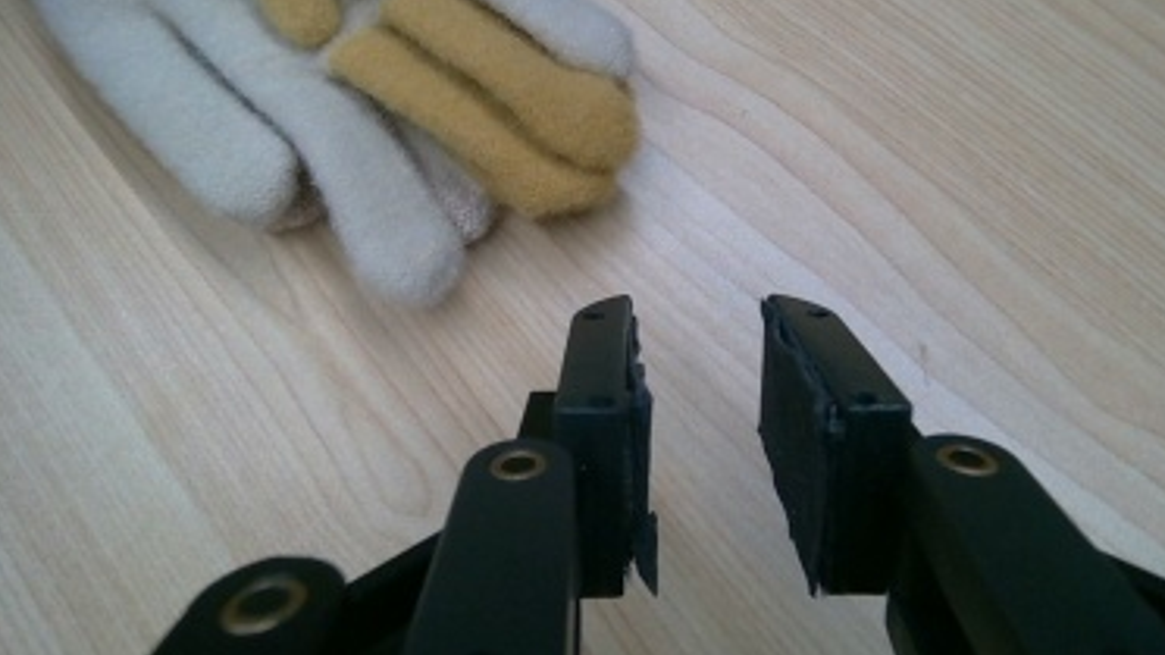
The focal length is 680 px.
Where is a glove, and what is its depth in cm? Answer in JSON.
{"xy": [270, 139], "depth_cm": 14.5}
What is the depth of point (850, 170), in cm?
17.5
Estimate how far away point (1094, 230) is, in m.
0.171
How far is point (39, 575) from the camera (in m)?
0.133
